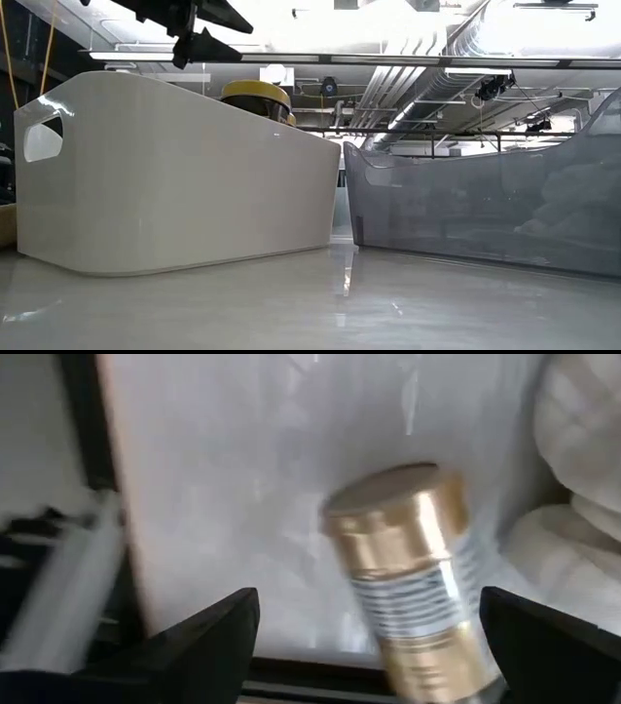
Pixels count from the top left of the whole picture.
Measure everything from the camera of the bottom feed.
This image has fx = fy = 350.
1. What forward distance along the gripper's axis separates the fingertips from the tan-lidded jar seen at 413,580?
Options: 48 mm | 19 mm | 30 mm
30 mm
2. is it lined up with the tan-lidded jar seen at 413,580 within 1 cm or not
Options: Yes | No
No
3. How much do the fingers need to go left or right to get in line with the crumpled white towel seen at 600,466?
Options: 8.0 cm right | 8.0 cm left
8.0 cm right
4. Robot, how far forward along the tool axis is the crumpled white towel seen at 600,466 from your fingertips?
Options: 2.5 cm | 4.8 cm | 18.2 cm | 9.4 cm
2.5 cm
